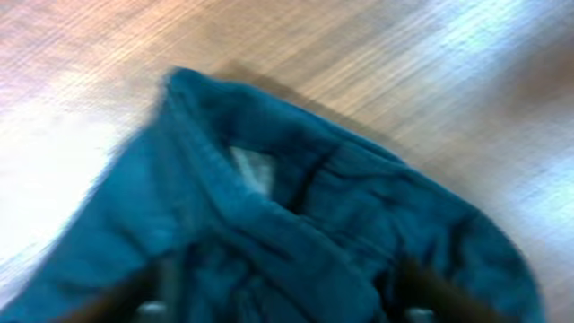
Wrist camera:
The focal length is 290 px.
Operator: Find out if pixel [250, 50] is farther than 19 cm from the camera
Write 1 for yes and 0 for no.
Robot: 0
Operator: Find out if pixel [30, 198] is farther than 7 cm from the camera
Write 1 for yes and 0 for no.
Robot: 1
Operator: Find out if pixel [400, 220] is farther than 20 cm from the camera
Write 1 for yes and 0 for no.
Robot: 0
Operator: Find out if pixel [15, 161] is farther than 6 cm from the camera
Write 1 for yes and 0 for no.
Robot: 1
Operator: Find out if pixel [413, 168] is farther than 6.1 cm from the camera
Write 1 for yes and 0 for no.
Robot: 1
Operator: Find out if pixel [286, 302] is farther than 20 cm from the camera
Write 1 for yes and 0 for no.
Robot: 0
